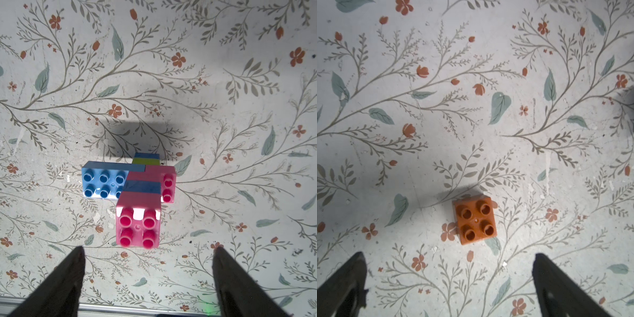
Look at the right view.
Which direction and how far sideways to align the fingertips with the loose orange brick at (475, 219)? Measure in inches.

right by 0.7

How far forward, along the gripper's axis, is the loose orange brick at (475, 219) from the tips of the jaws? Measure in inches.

2.0

